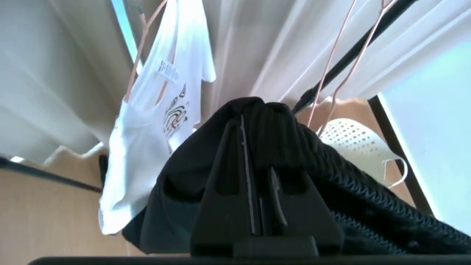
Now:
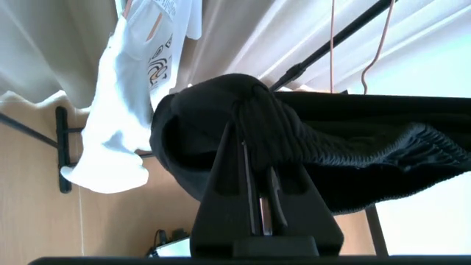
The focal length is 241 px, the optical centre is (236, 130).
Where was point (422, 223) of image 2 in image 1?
out of view
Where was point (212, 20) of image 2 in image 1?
[224, 62]
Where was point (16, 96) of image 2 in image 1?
[66, 150]
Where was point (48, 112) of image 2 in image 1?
[93, 160]
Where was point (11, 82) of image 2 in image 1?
[59, 139]
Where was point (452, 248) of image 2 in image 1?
out of view
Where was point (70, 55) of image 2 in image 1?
[104, 112]
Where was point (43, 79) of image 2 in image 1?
[85, 134]
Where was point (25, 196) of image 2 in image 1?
[79, 240]
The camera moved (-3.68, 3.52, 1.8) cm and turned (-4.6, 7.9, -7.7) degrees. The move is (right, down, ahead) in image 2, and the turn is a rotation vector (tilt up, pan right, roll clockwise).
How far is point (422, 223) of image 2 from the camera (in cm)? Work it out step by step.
Match in image 1: out of view, so can't triangulate
Depth by eye ~ 123.7 cm
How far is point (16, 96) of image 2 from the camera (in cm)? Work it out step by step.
Match in image 1: (66, 150)
Lens distortion: small
Corrected for the turn = (66, 150) rotated by (4.6, -7.9, 7.7) degrees = (10, 104)
Parallax in y = 104 - 96 = 8 px, too small to triangulate
Depth by eye ~ 107.1 cm
